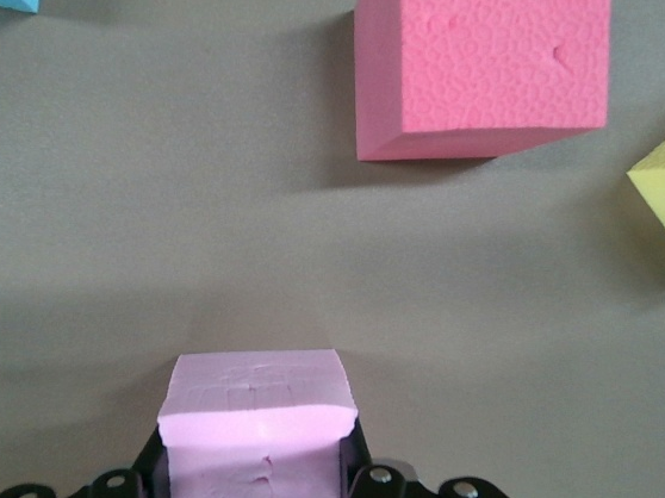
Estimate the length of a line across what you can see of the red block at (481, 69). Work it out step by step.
True span ≈ 7.9 cm
Edge pixels: (355, 69), (608, 69)
Span in pixels = 608 − 355 = 253 px
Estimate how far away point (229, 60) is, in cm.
17.6
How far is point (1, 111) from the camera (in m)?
0.172
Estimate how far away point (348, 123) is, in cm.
18.1
